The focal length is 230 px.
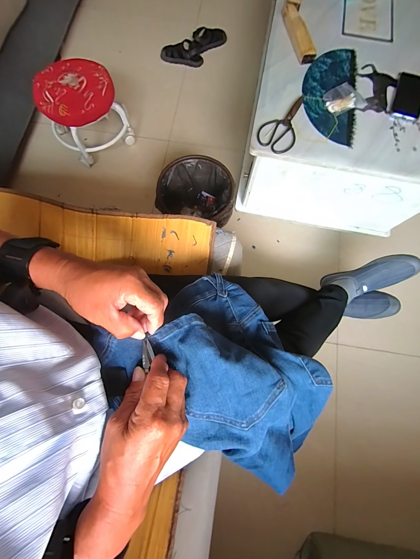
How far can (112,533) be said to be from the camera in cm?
22.6

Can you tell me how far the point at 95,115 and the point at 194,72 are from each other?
2.211 ft

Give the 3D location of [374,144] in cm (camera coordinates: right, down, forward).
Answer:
(44.5, -36.7, 62.5)

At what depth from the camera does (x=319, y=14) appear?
735 mm

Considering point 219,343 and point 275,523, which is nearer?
point 219,343

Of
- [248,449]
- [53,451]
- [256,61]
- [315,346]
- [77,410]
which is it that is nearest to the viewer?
[53,451]

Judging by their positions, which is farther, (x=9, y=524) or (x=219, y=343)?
(x=219, y=343)

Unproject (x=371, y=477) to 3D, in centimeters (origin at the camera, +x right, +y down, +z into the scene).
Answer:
(57.0, 70.0, 81.4)

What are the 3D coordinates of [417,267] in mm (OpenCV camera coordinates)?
(596, -36, 665)

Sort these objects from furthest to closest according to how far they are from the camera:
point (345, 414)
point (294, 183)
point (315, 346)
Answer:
point (345, 414)
point (294, 183)
point (315, 346)

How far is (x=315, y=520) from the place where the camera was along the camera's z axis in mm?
775

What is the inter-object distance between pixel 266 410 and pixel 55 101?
3.810 feet

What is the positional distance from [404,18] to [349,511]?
1663 mm

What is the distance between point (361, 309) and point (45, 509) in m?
0.849

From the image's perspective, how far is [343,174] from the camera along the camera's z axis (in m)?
0.656

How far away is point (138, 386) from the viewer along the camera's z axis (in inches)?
11.05

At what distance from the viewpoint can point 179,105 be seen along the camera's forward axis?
1120 millimetres

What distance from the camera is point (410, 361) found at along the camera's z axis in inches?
35.02

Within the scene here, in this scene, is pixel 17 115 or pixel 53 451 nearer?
pixel 53 451

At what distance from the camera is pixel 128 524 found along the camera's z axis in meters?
0.235

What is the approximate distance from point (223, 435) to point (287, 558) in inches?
32.39

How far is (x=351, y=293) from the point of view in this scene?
722mm

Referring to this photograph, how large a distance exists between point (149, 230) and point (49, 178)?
0.874 meters
